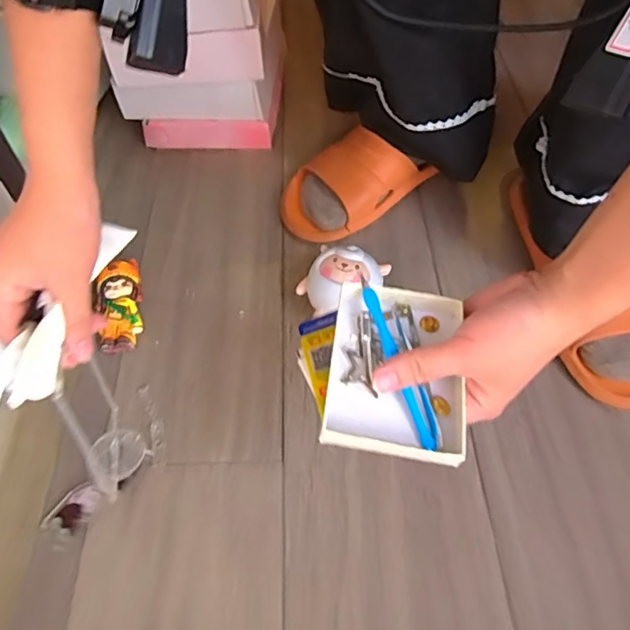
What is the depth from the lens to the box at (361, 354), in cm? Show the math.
Opposite edges: (391, 287), (391, 455)
Actual size parallel to the image plane: about 9.3 cm
Size in the image = 455 - 287 = 168 px
Focal length: about 550 px
Distance = focal length * actual size / size in the image = 550 * 9.3 / 168 = 30.4 cm
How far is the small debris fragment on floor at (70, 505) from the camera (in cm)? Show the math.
Opposite edges: (88, 482), (45, 529)
Actual size parallel to the image plane: about 4.7 cm
Size in the image = sqrt((88 - 45)^2 + (529 - 482)^2) = 64 px
Distance = focal length * actual size / size in the image = 550 * 4.7 / 64 = 40.4 cm
